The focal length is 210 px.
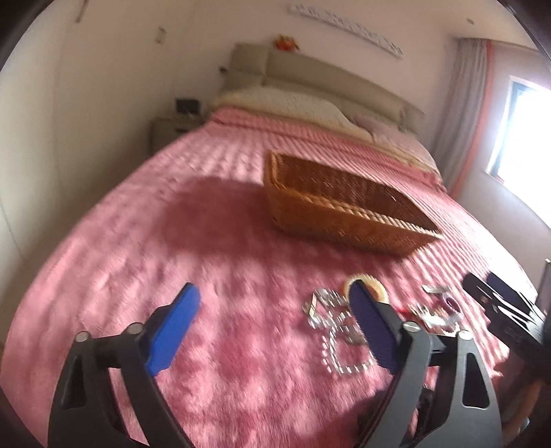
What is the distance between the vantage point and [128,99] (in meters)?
0.899

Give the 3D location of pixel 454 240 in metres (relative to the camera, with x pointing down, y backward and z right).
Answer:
(0.034, -0.434, 0.496)

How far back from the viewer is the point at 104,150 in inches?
32.99

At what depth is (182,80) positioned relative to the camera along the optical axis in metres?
1.419

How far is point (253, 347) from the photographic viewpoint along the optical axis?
0.137 meters

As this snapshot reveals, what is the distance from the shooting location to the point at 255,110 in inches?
39.55

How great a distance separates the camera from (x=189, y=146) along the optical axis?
468 millimetres

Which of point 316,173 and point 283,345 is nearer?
point 283,345

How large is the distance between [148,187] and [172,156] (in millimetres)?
152

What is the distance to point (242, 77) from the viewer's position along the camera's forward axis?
52.93 inches

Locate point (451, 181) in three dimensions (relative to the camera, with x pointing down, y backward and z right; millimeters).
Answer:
(-477, -1594, 1809)

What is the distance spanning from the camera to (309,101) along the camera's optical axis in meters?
1.114

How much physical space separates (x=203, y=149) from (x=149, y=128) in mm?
1316

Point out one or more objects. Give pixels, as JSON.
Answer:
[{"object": "bead bracelet", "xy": [339, 355]}]

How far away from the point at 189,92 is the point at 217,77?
28.2cm

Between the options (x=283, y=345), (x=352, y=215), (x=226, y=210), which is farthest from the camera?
(x=226, y=210)

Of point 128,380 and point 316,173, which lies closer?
point 128,380

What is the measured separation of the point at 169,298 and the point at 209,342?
0.050 meters
